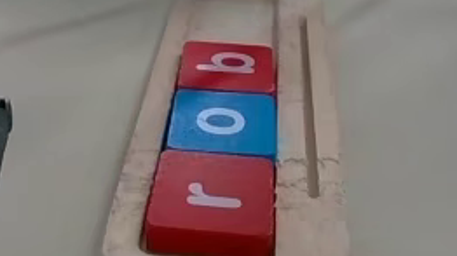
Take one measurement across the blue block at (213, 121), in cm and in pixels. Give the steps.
Real span ≈ 2.9 cm
Opposite edges: (172, 117), (276, 127)
Span in the image = sqrt((276 - 172)^2 + (127 - 117)^2) = 104 px
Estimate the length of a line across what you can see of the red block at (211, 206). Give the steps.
Real span ≈ 2.9 cm
Opposite edges: (150, 201), (272, 212)
Span in the image = sqrt((272 - 150)^2 + (212 - 201)^2) = 122 px
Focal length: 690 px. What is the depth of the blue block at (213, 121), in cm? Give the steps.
Depth = focal length * real span / span in the image = 690 * 2.9 / 104 = 19.2 cm
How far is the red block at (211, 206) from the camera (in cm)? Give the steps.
Depth = focal length * real span / span in the image = 690 * 2.9 / 122 = 16.4 cm
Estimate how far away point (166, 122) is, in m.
0.198
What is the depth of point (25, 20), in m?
0.275
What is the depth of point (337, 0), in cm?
29.2
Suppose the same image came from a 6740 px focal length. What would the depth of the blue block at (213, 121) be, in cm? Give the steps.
Depth = focal length * real span / span in the image = 6740 * 2.9 / 104 = 187.9 cm
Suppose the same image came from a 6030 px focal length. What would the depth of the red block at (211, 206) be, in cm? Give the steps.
Depth = focal length * real span / span in the image = 6030 * 2.9 / 122 = 143.3 cm
